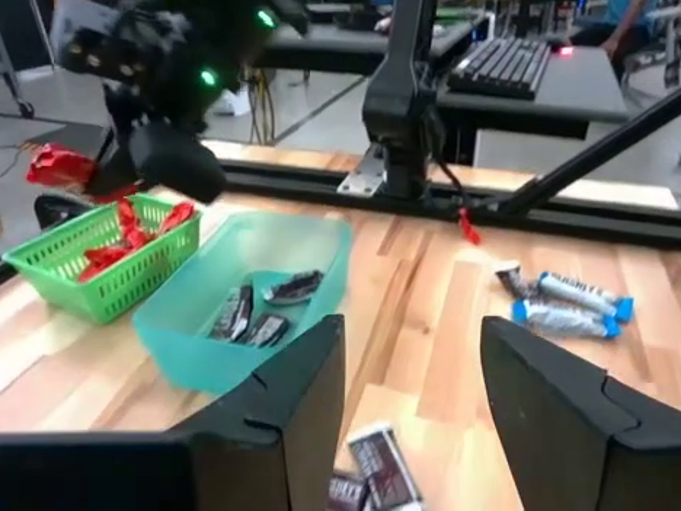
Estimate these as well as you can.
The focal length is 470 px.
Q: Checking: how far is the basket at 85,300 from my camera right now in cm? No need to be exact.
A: From where the picture was taken, the basket at 85,300 is about 40 centimetres away.
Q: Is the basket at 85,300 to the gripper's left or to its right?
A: In this image, the basket at 85,300 sits on the gripper's left.
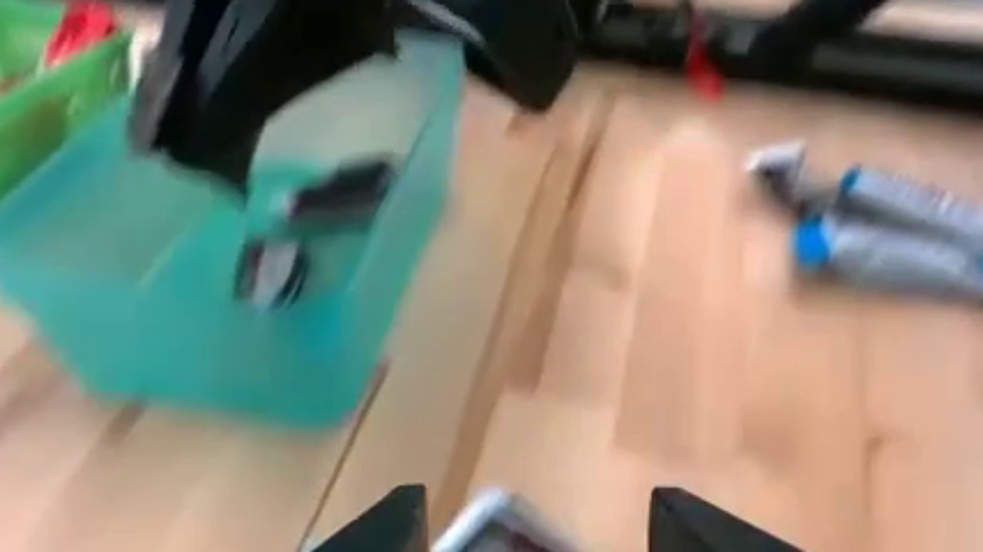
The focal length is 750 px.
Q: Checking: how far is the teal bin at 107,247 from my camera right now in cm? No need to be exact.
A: From where the picture was taken, the teal bin at 107,247 is about 29 centimetres away.
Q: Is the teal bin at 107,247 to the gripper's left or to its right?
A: In this image, the teal bin at 107,247 sits on the gripper's left.
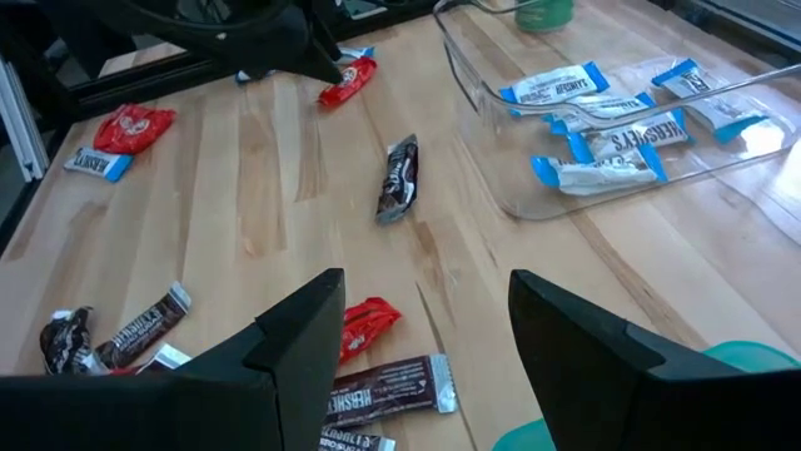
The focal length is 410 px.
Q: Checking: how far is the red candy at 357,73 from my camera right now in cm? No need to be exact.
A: From where the picture was taken, the red candy at 357,73 is about 45 centimetres away.
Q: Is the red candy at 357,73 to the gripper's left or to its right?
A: In this image, the red candy at 357,73 sits on the gripper's left.
